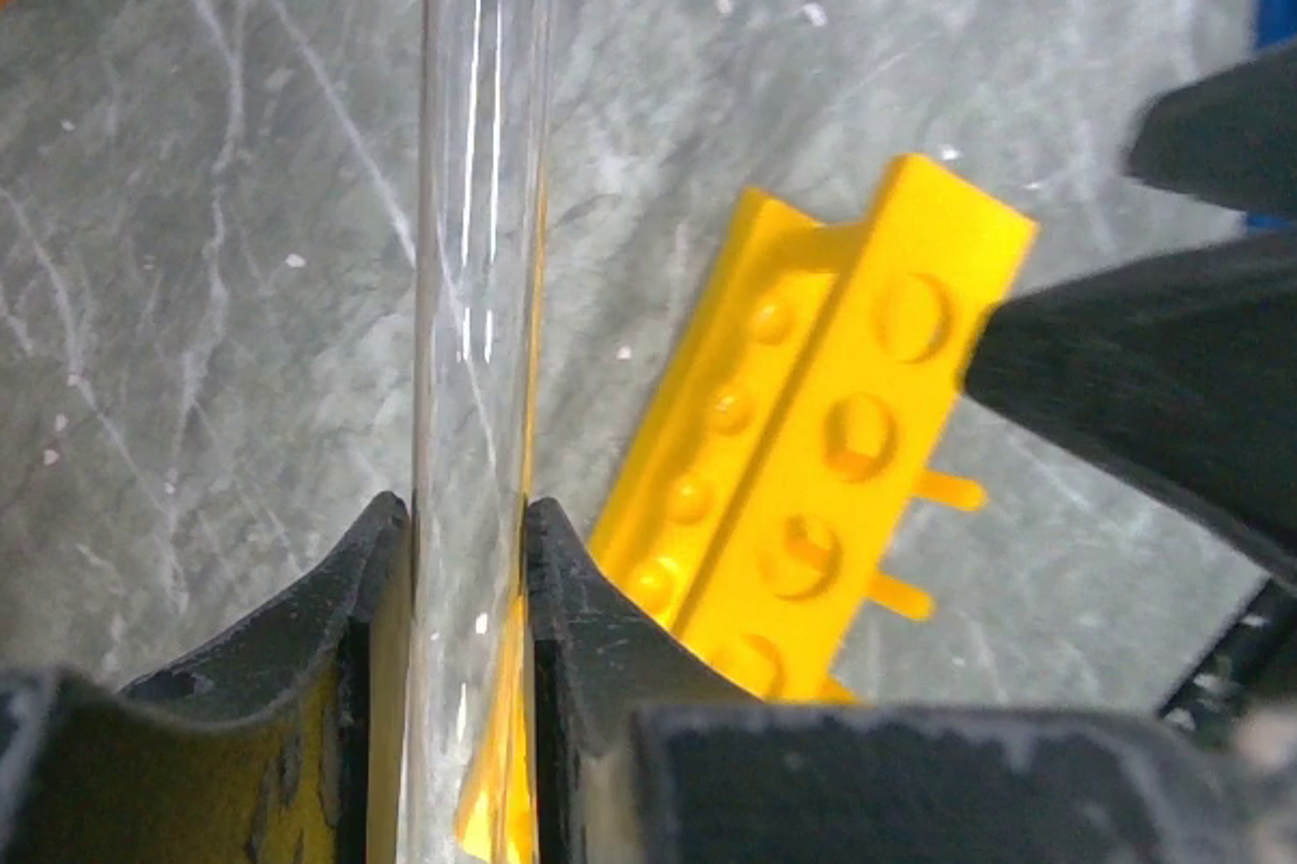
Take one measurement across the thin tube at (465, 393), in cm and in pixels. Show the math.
Real span: about 1.7 cm
Edges: (416, 392), (531, 395)
Span in pixels = sqrt((531 - 416)^2 + (395 - 392)^2) = 115 px
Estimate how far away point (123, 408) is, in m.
0.28
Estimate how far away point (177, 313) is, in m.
0.28
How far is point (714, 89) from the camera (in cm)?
30.2
